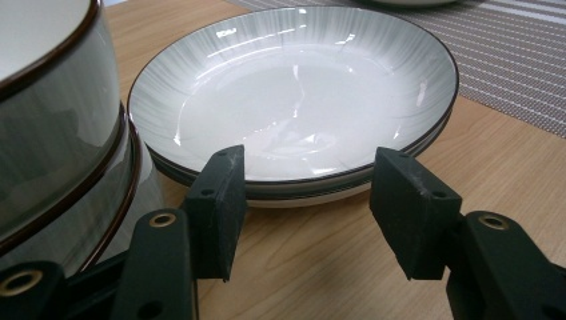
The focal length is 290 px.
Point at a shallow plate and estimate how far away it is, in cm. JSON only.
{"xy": [317, 83], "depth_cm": 20.3}
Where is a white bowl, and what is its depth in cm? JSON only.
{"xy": [59, 90], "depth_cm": 4.9}
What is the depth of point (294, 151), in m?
0.16
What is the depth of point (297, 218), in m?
0.14
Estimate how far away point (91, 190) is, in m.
0.07
